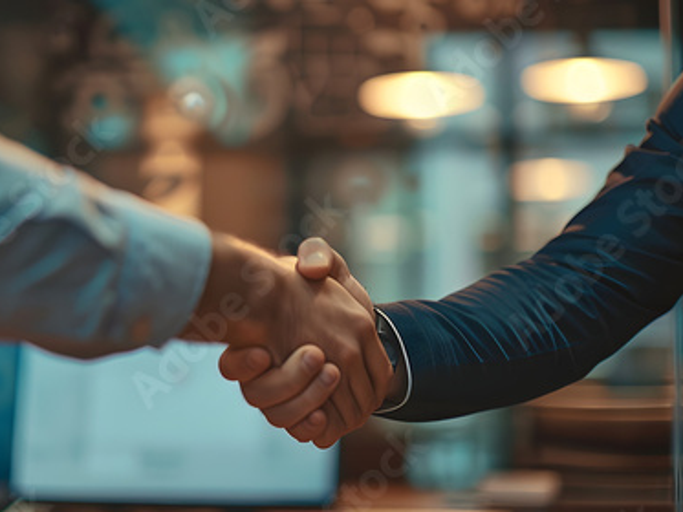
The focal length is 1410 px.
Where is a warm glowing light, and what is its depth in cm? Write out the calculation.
Pixel: (420, 96)
Edge pixels: (359, 97), (484, 94)
Apparent size = √((484 − 359)² + (97 − 94)²) = 125 px
Physical size ≈ 34.6 cm
Depth = focal length × physical size ÷ apparent size = 1410 × 34.6 ÷ 125 = 390.3 cm
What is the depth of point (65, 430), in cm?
228.6
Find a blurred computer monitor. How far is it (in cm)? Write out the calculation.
Pixel: (154, 434)
Edge pixels: (19, 412), (337, 463)
Apparent size = √((337 − 19)² + (463 − 412)²) = 322 px
Physical size ≈ 52.3 cm
Depth = focal length × physical size ÷ apparent size = 1410 × 52.3 ÷ 322 = 229.0 cm
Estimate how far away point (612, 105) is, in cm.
373.7
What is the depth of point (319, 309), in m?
2.080
